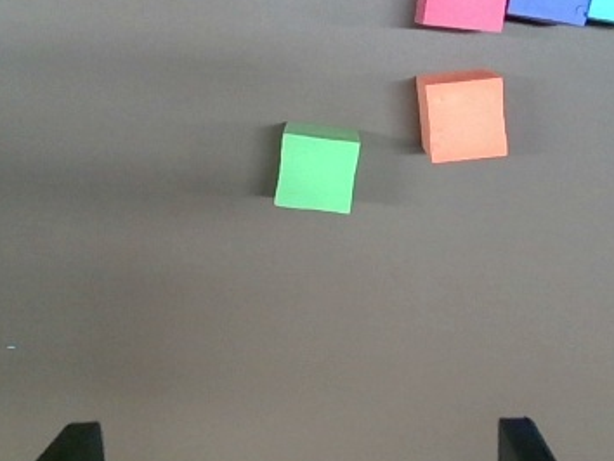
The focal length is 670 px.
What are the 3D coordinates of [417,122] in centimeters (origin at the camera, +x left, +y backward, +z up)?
(-9.4, -56.3, 9.2)

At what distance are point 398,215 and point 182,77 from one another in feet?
0.718

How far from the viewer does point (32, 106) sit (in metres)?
0.572

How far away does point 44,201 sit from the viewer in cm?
59.9

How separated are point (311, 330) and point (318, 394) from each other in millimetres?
68

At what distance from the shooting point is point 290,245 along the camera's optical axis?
23.78 inches

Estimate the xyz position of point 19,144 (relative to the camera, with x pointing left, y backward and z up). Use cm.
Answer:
(24.5, -58.3, 7.4)

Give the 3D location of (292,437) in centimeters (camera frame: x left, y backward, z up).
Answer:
(1.3, -67.0, -20.1)

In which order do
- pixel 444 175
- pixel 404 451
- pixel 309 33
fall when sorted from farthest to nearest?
pixel 404 451
pixel 444 175
pixel 309 33

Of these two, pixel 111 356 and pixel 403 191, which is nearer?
pixel 403 191

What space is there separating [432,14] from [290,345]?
0.327 meters

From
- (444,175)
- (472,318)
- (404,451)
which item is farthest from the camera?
(404,451)

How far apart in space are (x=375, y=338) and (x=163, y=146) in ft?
0.851

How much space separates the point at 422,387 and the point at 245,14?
37.8 cm

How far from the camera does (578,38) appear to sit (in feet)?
1.748

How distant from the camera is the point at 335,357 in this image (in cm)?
63.9

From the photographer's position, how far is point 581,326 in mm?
618

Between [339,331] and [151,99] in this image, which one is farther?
[339,331]

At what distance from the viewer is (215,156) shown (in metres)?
0.580

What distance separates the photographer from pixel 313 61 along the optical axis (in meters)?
0.549

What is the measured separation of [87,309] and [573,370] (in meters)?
0.458

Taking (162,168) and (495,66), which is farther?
(162,168)

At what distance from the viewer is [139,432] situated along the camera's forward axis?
0.675 meters
